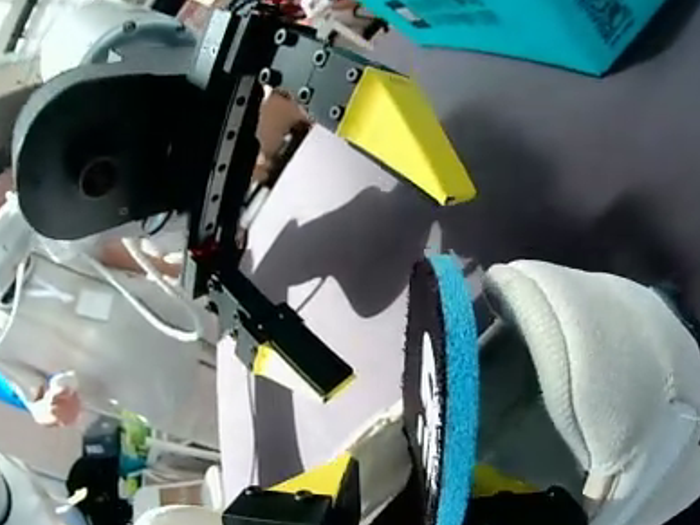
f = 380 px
For point (157, 412) versus point (199, 497), the deeper object is point (199, 497).
Measured from the camera, point (488, 114) is 29.6 centimeters away.
The distance of point (199, 497) from point (177, 478) is about 15.3 centimeters.
Between point (211, 349) and point (565, 217), the one that comes first in depth is point (565, 217).
The z-distance from the camera to point (177, 478) is 164.9 centimeters.
Seen from the camera, point (673, 195) lies at a depth of 14.0 centimeters.
Point (211, 349) and point (673, 195) sit about 99.8 centimeters from each other.
